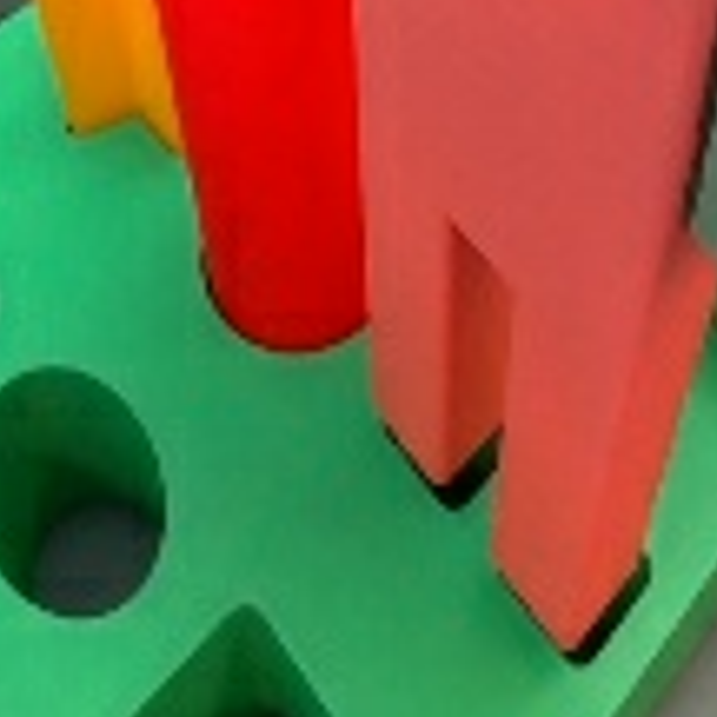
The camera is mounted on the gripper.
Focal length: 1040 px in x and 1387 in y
camera-to-point (209, 667) distance ... 24.2 centimetres
camera-to-point (76, 414) distance ... 28.0 centimetres
camera-to-point (580, 122) distance ... 13.2 centimetres
camera-to-point (481, 567) distance ... 23.7 centimetres
camera-to-point (653, 268) distance ... 13.4 centimetres
camera-to-point (620, 554) distance ... 20.6 centimetres
